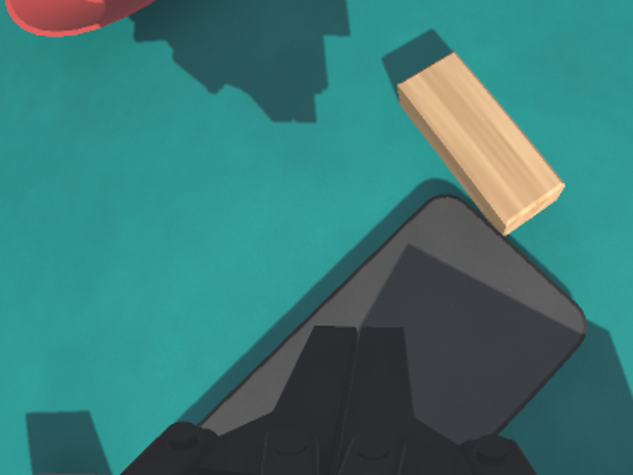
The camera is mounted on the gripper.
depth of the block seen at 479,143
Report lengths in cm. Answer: 18.4 centimeters, roughly.
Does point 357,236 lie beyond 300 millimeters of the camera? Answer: Nope.
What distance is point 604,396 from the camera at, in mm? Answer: Around 170 millimeters.
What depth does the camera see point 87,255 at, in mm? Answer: Point 87,255 sits about 228 millimeters away.
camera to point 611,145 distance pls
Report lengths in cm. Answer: The camera is 19.2 centimeters from point 611,145.
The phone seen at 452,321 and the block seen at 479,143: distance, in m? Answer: Around 0.062 meters.
